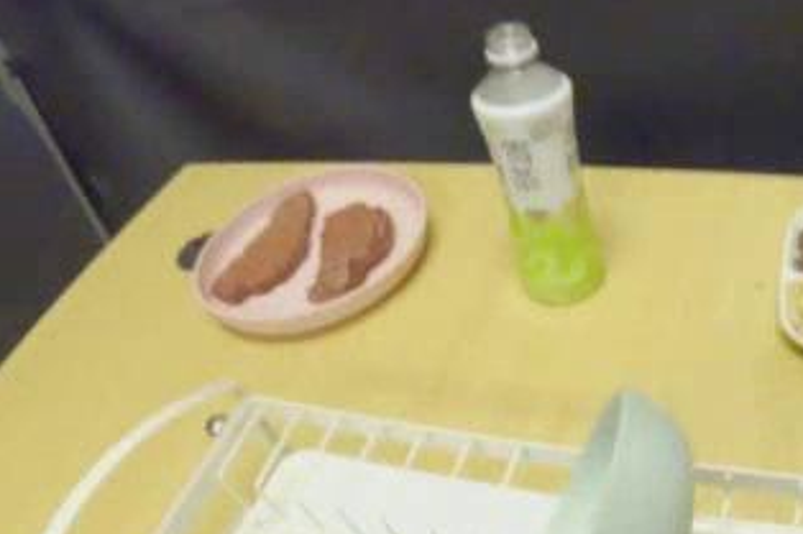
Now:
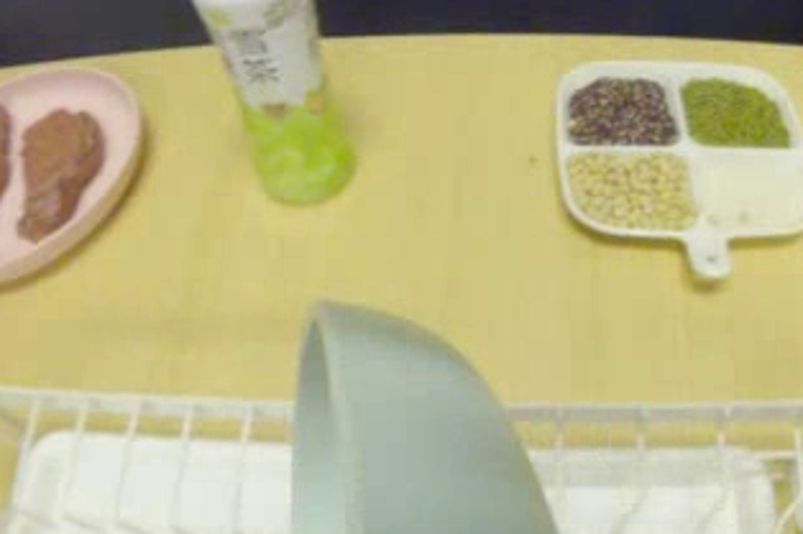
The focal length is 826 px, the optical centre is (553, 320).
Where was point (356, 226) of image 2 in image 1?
[599, 327]
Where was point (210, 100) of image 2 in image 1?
[487, 210]
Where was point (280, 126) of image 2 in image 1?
[539, 231]
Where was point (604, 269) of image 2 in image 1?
out of view
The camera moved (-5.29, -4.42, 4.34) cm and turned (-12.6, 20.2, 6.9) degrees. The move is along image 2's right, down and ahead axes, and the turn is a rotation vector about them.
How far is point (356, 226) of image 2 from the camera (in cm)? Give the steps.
Match in image 1: (599, 327)
Lens distortion: too large to triangulate
Depth ≈ 50.1 cm
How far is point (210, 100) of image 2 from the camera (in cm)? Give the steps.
Match in image 1: (487, 210)
Lens distortion: too large to triangulate
Depth ≈ 58.0 cm
